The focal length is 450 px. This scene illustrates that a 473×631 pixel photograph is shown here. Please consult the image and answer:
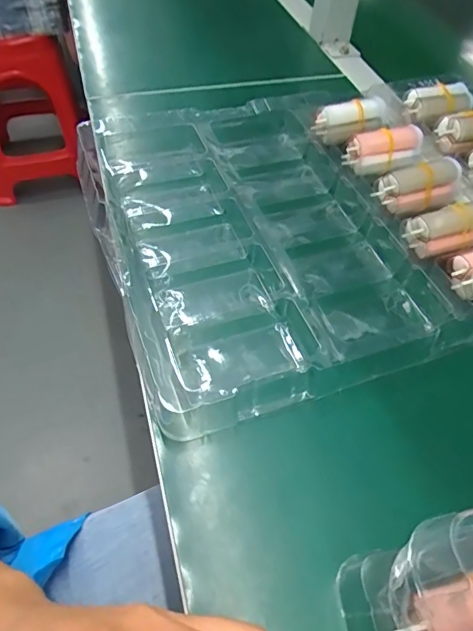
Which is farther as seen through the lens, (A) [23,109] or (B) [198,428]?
(A) [23,109]

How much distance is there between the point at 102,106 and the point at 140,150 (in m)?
0.074

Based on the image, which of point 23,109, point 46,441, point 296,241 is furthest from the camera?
point 46,441

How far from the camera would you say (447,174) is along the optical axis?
36.8 centimetres

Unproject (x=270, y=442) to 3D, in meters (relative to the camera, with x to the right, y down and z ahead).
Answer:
(0.019, 0.072, 0.256)

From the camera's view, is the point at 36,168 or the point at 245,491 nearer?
the point at 245,491

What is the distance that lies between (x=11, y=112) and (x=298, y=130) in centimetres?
76.3

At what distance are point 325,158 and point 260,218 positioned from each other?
0.107 metres

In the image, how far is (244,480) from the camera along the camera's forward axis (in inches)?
9.60

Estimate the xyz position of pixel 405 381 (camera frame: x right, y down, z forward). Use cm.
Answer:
(10.7, 4.2, 28.5)

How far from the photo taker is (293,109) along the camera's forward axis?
42.6 cm

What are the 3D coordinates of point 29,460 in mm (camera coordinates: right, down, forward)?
(-467, 328, 1019)

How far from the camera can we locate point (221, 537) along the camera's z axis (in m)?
0.225

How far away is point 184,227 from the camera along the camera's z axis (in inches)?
13.70

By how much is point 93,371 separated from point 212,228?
757 mm

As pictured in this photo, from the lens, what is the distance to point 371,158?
0.393 meters

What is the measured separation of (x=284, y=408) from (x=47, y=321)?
0.871 meters

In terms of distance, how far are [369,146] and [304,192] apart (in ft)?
0.226

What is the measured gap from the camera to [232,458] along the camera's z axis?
0.822 ft

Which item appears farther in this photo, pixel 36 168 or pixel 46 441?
pixel 46 441

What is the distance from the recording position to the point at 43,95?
0.897 metres

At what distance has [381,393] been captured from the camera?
0.915 feet

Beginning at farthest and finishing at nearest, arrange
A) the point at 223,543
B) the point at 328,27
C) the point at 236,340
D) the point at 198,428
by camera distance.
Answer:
the point at 328,27
the point at 236,340
the point at 198,428
the point at 223,543
